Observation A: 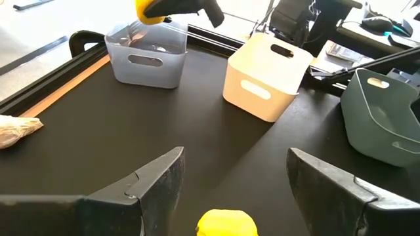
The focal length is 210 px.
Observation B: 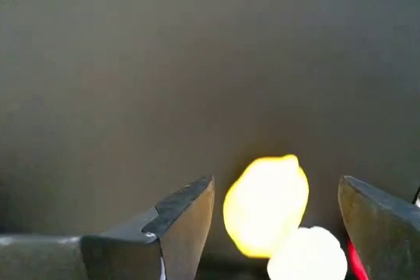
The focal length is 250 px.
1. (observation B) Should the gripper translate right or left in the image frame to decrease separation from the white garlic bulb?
Right
